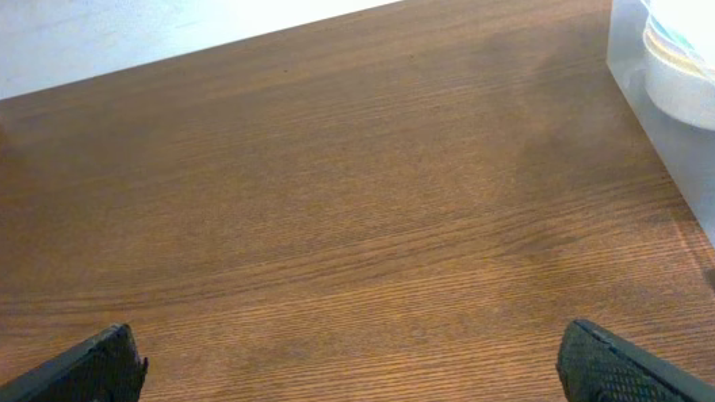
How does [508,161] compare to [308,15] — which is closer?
[508,161]

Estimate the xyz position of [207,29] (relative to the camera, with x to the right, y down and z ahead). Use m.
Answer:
(-0.201, -0.231, 0.583)

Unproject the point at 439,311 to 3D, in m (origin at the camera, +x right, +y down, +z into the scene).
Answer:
(0.047, 0.063, 0.253)

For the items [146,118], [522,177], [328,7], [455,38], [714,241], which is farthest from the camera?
[328,7]

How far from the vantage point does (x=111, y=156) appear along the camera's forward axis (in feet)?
1.496

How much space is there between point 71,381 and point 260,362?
7.62 inches

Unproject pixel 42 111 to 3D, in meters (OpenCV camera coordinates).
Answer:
(-0.418, -0.119, 0.574)

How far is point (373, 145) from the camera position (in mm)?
371

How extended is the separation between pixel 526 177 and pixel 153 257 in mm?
283

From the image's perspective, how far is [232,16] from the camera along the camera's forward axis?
573mm

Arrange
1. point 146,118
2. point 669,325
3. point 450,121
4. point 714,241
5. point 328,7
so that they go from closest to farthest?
point 669,325, point 714,241, point 450,121, point 146,118, point 328,7

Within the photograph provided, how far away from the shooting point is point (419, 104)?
396 millimetres

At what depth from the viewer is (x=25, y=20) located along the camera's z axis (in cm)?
56.1

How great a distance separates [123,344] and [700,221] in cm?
29.8

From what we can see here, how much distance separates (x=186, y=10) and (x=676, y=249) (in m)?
0.583

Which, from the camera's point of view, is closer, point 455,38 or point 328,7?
point 455,38

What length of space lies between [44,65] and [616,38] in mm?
700

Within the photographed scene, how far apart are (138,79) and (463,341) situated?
54.2cm

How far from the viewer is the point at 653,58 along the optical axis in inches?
11.03

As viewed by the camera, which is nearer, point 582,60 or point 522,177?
point 522,177

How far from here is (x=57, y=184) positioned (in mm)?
440

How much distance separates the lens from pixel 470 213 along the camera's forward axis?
0.298 meters

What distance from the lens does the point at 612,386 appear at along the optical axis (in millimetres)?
79
